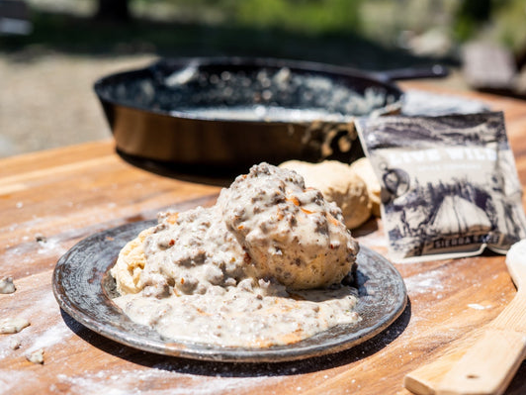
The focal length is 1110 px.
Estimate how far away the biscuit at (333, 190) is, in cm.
92.4
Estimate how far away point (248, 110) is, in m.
1.181
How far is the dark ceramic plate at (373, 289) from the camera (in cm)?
72.9
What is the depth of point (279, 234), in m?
0.744
